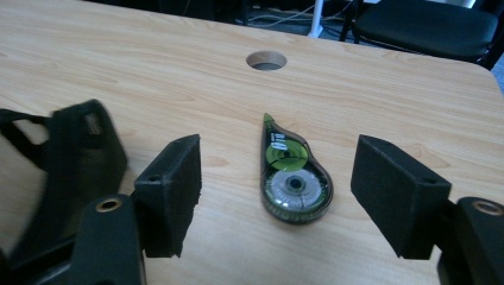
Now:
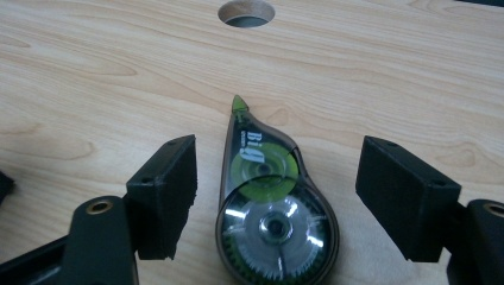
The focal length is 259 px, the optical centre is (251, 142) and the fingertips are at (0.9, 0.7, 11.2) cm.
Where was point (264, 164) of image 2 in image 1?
[287, 151]
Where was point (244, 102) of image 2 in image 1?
[271, 117]
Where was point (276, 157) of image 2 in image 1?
[293, 147]
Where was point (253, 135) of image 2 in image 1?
[279, 135]
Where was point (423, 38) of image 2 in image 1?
[392, 79]
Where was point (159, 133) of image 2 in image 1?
[214, 136]
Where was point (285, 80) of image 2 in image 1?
[296, 105]
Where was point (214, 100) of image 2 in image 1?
[249, 117]
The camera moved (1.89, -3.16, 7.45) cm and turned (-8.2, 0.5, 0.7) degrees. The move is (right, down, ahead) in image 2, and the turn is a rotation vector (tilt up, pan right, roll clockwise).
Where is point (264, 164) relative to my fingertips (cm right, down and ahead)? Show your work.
Match in image 1: (287, 151)
Lens distortion: small
Without the rotation = (287, 151) rotated by (8.2, -0.5, -0.7) degrees = (285, 113)
Disparity in y = 113 - 164 = -51 px
Pixels from centre = 113 - 142 = -29 px
Depth = (focal length * move down - pixels from centre * move ahead) / disparity = (259 * (-3.16) - (-29) * 7.45) / (-51) = (-818.44 - (-216.05)) / (-51) = -602.39 / (-51) = 11.8 cm
Right of the camera = (x - centre x) * depth / focal length = (264 - 251) * 11.8 / 259 = 0.6 cm
Down from the camera = (y - centre y) * depth / focal length = (164 - 142) * 11.8 / 259 = 1.0 cm
Offset = (right, down, depth) - fingertips = (0.6, 1.0, 11.8) - (0.9, 0.7, 11.2) = (-0.3, 0.3, 0.6) cm
Between the fingers? yes
